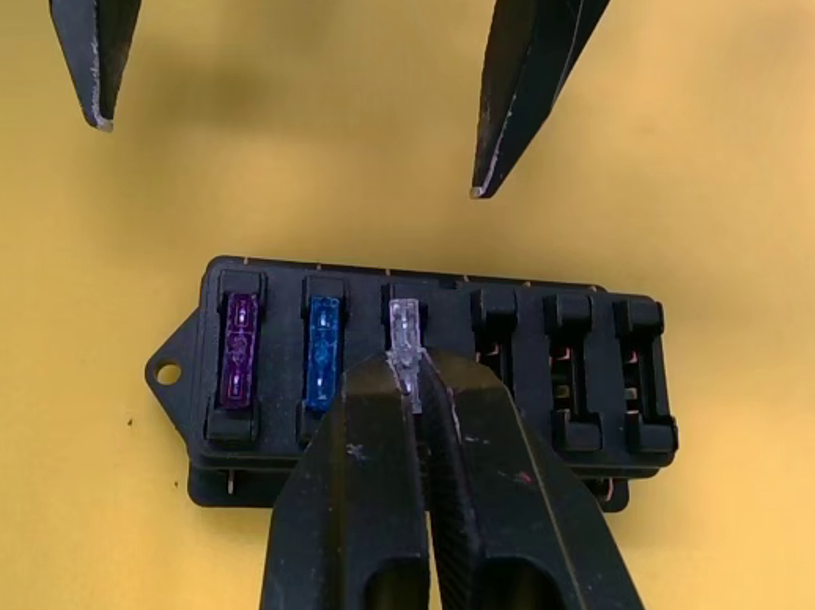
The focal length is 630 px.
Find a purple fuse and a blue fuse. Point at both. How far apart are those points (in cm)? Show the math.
Purple fuse: at (243, 304), depth ~ 11.6 cm
Blue fuse: at (326, 310), depth ~ 11.8 cm
Difference in the image plane ~ 1.5 cm
Depth difference = 11.8 - 11.6 = 0.2 cm
Total distance = sqrt(difference in the image plane**2 + depth difference**2) = sqrt(1.5**2 + 0.2**2) = 1.5 cm
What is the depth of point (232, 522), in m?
0.128
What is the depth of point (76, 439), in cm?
12.7
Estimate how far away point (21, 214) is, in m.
0.137
